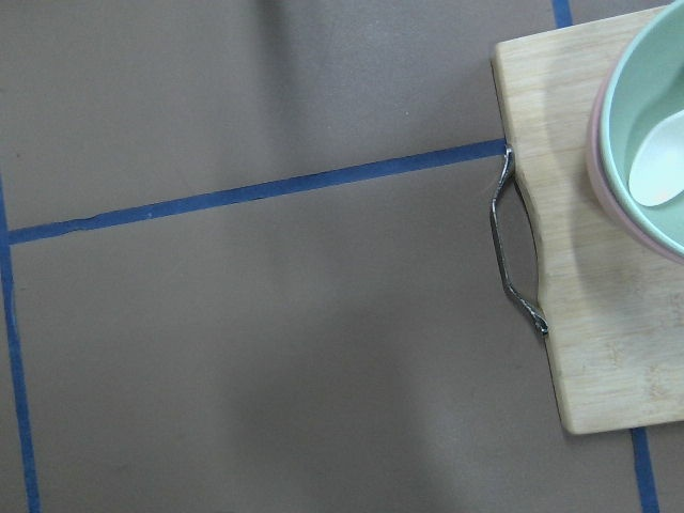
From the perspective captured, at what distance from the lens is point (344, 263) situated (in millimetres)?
322

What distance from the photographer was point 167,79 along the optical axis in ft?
1.120

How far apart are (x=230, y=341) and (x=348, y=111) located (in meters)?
0.172

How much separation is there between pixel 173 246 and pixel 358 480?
0.647 feet

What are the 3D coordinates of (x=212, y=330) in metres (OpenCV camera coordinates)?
(-0.088, 0.051, 0.333)

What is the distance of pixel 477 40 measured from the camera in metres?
0.315

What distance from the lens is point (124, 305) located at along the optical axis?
0.341 meters

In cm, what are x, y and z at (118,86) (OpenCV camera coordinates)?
(-15.8, -11.8, 34.6)

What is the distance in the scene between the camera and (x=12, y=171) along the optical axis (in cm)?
35.5

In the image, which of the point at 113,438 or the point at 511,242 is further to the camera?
the point at 113,438

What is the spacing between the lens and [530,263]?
30.7 cm

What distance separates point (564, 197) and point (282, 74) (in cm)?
19.6

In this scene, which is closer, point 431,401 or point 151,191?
point 431,401

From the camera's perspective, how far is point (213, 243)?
33.4 centimetres

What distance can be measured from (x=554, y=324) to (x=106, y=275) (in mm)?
295

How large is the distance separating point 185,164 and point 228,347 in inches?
5.05

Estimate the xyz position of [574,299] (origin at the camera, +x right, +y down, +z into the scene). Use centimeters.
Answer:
(13.6, 2.6, 29.0)

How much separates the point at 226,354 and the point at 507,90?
24.5cm

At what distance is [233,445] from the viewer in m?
0.329

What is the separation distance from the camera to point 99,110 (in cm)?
34.7
